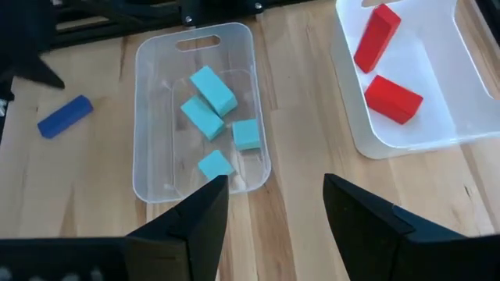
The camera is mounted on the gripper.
Q1. If a tool sweeps the red bar block located at [384, 22] leftward in the camera image, does the red bar block located at [384, 22] get closer to the teal cube located at [245, 128]?
A1. yes

Q2. If someone meant to list the red bar block located at [384, 22] and the teal cube located at [245, 128] from left to right but mistakenly went right to left, which would they name first, the teal cube located at [245, 128] or the red bar block located at [384, 22]?
A2. the red bar block

Q3. Using the usual image convention with the origin at the top-left corner, which has a smaller row index: the teal cube located at [245, 128] or the red bar block located at [384, 22]?
A3. the red bar block

